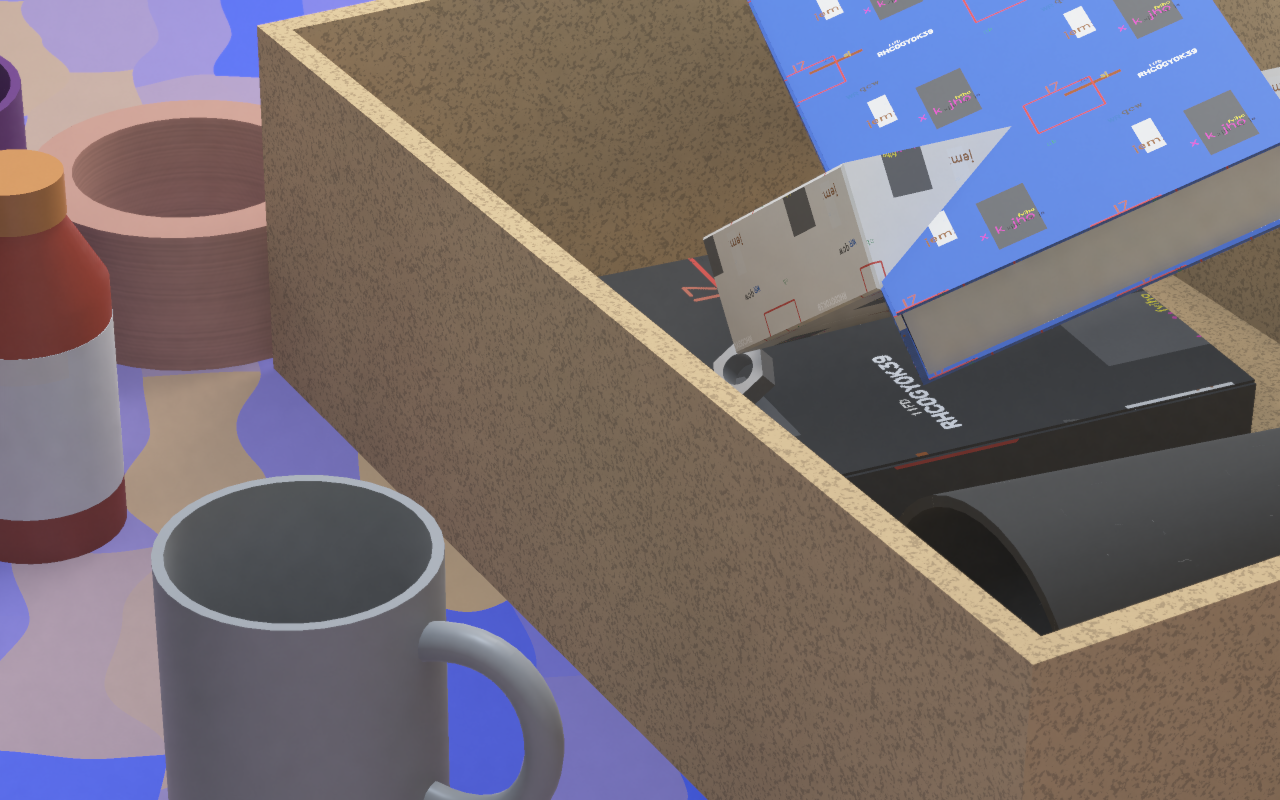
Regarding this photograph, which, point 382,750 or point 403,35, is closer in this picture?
point 382,750

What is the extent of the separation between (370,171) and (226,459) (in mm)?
114

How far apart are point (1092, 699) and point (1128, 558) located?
60 millimetres

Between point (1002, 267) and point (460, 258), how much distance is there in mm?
151

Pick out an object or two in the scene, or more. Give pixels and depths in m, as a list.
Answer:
- mug [324, 677]: 0.816 m

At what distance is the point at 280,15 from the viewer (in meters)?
1.346

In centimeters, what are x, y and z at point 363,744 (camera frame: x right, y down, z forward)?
(-6.8, 8.4, 83.0)

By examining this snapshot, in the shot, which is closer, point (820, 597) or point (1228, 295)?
point (820, 597)

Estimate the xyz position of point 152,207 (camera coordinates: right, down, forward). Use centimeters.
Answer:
(-16.7, -6.6, 116.0)

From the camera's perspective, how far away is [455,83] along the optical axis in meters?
1.074

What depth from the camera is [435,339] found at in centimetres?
97.7

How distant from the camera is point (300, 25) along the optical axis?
1.037 m

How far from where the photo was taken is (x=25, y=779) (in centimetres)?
90.0

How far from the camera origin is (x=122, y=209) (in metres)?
1.153

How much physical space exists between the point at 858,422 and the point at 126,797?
0.256 metres

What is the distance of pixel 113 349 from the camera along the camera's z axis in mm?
985

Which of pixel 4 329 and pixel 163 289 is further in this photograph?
pixel 163 289

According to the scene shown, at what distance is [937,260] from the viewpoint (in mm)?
937
